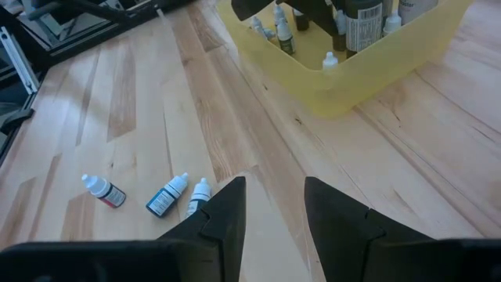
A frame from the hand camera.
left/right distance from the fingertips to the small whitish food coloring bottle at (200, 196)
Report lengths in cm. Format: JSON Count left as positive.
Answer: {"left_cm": 5.6}
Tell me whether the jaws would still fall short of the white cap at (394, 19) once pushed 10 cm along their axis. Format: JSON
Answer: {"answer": true}
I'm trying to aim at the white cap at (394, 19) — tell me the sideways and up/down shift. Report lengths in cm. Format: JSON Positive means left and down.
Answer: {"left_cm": -13.6, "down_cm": -8.2}
